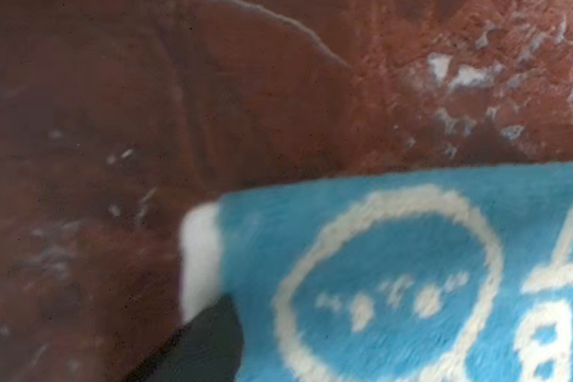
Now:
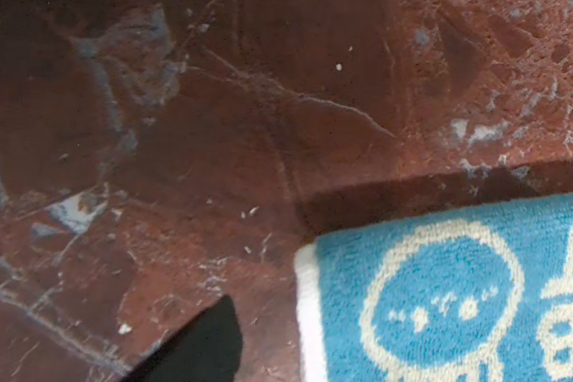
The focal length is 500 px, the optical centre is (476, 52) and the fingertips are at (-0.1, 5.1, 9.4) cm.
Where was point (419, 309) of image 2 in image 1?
[360, 296]
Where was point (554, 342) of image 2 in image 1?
[536, 352]
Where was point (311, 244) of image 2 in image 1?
[214, 205]
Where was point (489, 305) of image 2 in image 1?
[455, 298]
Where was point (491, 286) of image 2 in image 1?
[459, 271]
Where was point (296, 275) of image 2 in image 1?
[187, 250]
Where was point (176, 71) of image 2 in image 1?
out of view
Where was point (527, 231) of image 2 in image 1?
[516, 207]
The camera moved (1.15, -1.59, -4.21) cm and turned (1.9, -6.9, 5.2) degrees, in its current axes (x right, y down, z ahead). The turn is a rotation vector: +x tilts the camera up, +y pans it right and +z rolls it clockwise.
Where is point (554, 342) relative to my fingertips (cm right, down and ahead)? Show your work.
Match in image 1: (536, 352)
Lens distortion: small
With the camera's turn undone = (536, 352) rotated by (-1.9, 6.9, -5.2) degrees = (629, 373)
Disparity in x = 629 - 554 = 75 px
Pixels from centre = 629 - 476 = 153 px
Depth = (focal length × move right - pixels from centre × move ahead) / disparity = (500 × 1.15 - 153 × (-4.21)) / 75 = (575 - (-644.13)) / 75 = 1219.13 / 75 = 16.3 cm
Right of the camera ≈ 2.6 cm
Down from the camera ≈ 8.9 cm
From the fingertips = (right, down, depth) - fingertips = (2.6, 8.9, 16.3) - (-0.1, 5.1, 9.4) = (2.7, 3.8, 6.9) cm
Between the fingers? no
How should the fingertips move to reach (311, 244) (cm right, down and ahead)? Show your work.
Match in image 1: (214, 205)
Lens distortion: small
With the camera's turn undone = (214, 205) rotated by (-1.9, 6.9, -5.2) degrees = (299, 235)
Disparity in x = 299 - 311 = -12 px
Pixels from centre = 299 - 476 = -177 px
Depth = (focal length × move right - pixels from centre × move ahead) / disparity = (500 × 1.15 - (-177) × (-4.21)) / (-12) = (575 - 745.17) / (-12) = -170.17 / (-12) = 14.2 cm
Right of the camera ≈ -4.7 cm
Down from the camera ≈ 5.1 cm
From the fingertips = (right, down, depth) - fingertips = (-4.7, 5.1, 14.2) - (-0.1, 5.1, 9.4) = (-4.6, 0.0, 4.8) cm
Between the fingers? no
